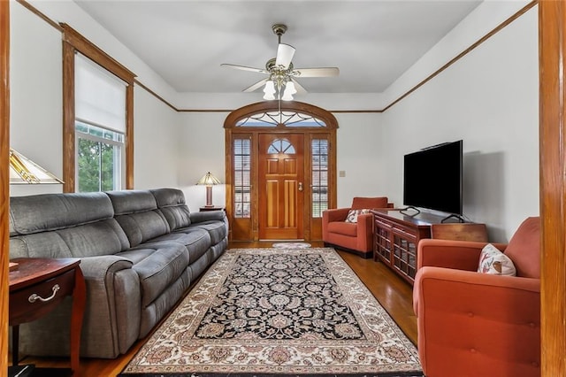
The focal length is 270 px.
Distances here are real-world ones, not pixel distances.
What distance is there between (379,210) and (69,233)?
348cm

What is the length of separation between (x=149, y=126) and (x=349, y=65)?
3.07m

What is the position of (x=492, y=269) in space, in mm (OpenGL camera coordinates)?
(1231, -476, -1593)

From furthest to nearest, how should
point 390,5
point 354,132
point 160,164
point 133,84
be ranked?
point 354,132 > point 160,164 > point 133,84 > point 390,5

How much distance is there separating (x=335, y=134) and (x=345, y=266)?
105 inches

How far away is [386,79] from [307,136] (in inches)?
64.8

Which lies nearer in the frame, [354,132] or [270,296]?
[270,296]

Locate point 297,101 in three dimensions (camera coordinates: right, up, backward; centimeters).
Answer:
(27, 164, -508)

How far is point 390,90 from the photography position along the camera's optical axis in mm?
4738

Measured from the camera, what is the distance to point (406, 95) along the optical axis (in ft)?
13.5

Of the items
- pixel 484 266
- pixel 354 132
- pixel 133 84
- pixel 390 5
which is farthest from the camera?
pixel 354 132

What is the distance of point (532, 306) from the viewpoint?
122 centimetres

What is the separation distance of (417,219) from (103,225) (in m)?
3.03

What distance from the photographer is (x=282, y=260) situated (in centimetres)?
373

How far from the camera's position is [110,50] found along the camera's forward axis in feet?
10.1

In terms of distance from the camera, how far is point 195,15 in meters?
2.72

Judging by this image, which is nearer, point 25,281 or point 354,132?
point 25,281

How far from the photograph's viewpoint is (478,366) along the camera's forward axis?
131 centimetres

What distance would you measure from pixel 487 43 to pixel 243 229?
431 centimetres

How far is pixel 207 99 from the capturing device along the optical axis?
507cm

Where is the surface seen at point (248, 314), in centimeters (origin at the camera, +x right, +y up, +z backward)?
(-28, -103, -222)

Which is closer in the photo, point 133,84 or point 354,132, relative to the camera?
point 133,84

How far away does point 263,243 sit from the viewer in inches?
194
